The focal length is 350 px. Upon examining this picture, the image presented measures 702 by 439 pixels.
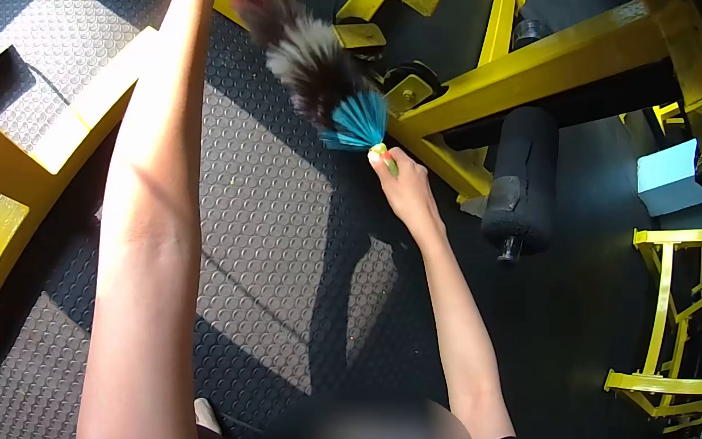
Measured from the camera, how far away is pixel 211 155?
522mm

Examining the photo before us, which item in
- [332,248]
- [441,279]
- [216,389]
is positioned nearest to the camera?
[441,279]

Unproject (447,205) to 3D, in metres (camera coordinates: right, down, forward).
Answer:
(0.217, -0.026, 0.770)

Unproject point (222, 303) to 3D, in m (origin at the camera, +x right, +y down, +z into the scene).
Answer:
(-0.191, 0.132, 0.500)

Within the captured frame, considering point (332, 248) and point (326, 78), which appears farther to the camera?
point (332, 248)

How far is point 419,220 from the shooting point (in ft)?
1.262

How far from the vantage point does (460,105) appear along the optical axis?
0.528 metres

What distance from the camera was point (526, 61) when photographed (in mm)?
407

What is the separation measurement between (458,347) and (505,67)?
0.377 m

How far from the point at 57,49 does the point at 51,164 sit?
26.8 centimetres

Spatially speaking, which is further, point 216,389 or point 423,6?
point 216,389

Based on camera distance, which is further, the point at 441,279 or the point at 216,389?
the point at 216,389

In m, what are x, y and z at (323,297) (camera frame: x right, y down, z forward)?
(-0.043, 0.132, 0.576)

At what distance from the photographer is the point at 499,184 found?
0.413 meters

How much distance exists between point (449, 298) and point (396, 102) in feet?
1.249

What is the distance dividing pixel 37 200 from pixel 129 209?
1.139ft

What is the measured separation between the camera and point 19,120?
36.8cm

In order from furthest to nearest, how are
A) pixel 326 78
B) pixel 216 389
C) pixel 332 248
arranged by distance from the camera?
1. pixel 332 248
2. pixel 216 389
3. pixel 326 78

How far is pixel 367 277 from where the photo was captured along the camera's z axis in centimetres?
62.0

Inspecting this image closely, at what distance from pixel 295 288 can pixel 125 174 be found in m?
0.413

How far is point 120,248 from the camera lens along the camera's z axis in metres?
0.161

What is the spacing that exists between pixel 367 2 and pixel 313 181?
1.336ft

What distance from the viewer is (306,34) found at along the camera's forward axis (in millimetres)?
427
